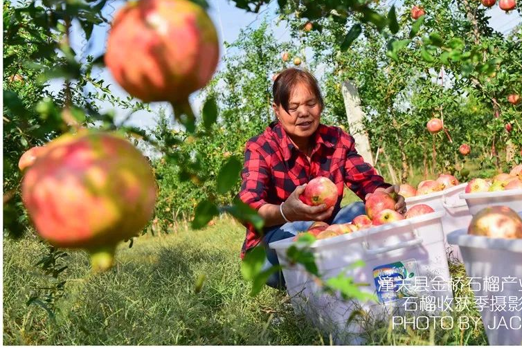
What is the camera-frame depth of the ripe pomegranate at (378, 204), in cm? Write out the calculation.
Edges: (366, 213), (395, 201)
Actual size across the line of sight ≈ 12.8 cm
Size in the image = sqrt((395 - 366)^2 + (213 - 201)^2) = 31 px
Focal length ≈ 540 px
Distance = focal length * actual size / size in the image = 540 * 12.8 / 31 = 223.0 cm
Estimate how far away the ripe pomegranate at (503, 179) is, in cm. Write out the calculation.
Edges: (494, 176), (517, 179)
Actual size across the line of sight ≈ 10.5 cm
Size in the image = sqrt((517 - 494)^2 + (179 - 176)^2) = 23 px
Distance = focal length * actual size / size in the image = 540 * 10.5 / 23 = 246.5 cm
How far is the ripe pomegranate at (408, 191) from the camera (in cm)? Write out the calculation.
Edges: (399, 191), (416, 191)
Actual size across the line of sight ≈ 9.9 cm
Size in the image = 416 - 399 = 17 px
Distance = focal length * actual size / size in the image = 540 * 9.9 / 17 = 314.5 cm
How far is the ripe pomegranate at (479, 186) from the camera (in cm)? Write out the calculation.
Edges: (465, 186), (490, 184)
Actual size across the line of sight ≈ 12.0 cm
Size in the image = sqrt((490 - 465)^2 + (186 - 184)^2) = 25 px
Distance = focal length * actual size / size in the image = 540 * 12.0 / 25 = 259.2 cm
